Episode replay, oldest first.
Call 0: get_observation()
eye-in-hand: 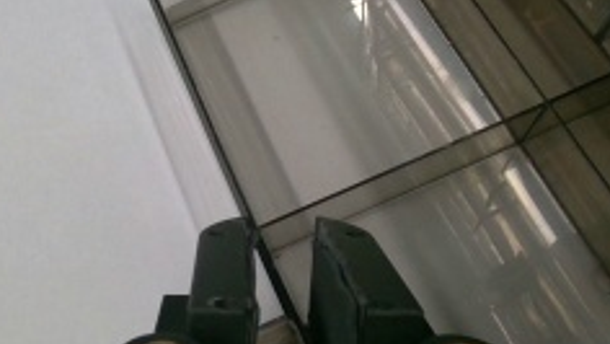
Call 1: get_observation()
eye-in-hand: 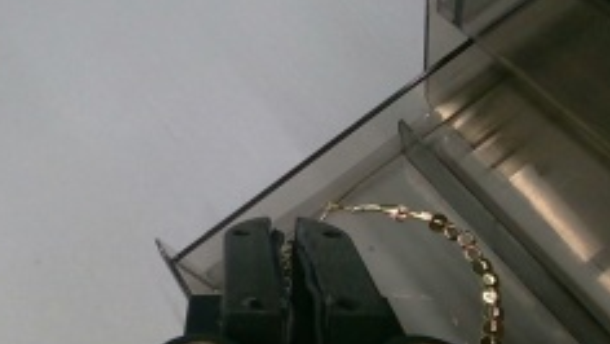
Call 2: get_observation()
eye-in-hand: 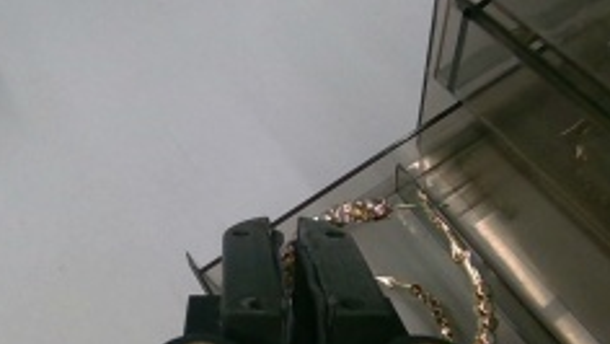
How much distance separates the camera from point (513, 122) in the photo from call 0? Point (513, 122) in the photo from call 0 is at a depth of 5.6 inches.
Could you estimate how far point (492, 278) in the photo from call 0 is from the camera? Point (492, 278) in the photo from call 0 is at a depth of 5.1 inches.
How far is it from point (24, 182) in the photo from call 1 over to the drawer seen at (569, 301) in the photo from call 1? The real-world distance between point (24, 182) in the photo from call 1 and the drawer seen at (569, 301) in the photo from call 1 is approximately 6.6 inches.
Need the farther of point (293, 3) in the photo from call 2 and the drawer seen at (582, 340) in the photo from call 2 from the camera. Between point (293, 3) in the photo from call 2 and the drawer seen at (582, 340) in the photo from call 2, the one lying at greater depth is point (293, 3) in the photo from call 2.
